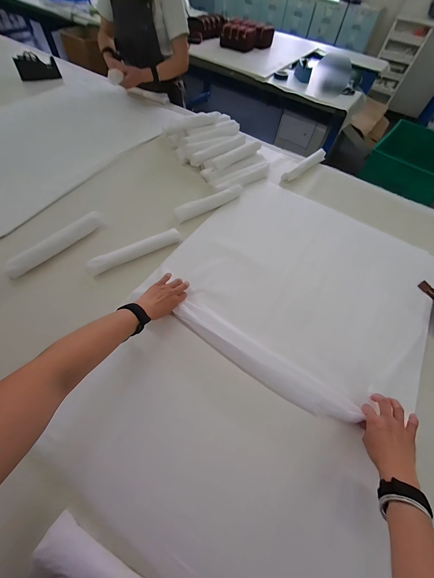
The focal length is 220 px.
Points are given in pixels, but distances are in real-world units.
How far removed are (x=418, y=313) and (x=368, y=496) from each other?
480 millimetres

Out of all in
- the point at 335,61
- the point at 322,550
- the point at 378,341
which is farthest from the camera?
the point at 335,61

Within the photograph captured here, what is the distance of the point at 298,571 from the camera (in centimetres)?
37.3

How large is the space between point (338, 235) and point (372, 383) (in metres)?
0.520

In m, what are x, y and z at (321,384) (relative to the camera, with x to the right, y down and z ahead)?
(0.239, 0.218, 0.512)

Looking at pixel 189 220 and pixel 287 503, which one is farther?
pixel 189 220

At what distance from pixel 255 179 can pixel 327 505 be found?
1.021 meters

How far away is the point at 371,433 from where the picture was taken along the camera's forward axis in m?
0.420

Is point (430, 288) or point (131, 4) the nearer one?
point (430, 288)

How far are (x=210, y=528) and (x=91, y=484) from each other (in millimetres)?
230

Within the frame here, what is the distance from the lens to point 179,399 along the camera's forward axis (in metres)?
0.495

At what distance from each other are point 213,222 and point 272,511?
75.8 cm

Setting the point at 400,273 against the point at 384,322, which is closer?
the point at 384,322

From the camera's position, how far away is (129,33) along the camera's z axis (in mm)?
1206

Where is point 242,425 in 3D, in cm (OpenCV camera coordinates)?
(5.7, 30.2, 49.4)

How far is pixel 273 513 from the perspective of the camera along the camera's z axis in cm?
42.0

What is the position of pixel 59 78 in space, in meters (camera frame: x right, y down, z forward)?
(-1.307, -1.749, 1.864)

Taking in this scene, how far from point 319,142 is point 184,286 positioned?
2519mm

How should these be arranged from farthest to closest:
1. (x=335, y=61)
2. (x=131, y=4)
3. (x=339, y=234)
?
(x=335, y=61), (x=131, y=4), (x=339, y=234)

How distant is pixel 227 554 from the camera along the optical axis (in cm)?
39.5

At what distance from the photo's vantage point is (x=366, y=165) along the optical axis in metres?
2.079

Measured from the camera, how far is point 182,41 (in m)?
1.164

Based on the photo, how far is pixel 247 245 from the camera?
0.762 meters
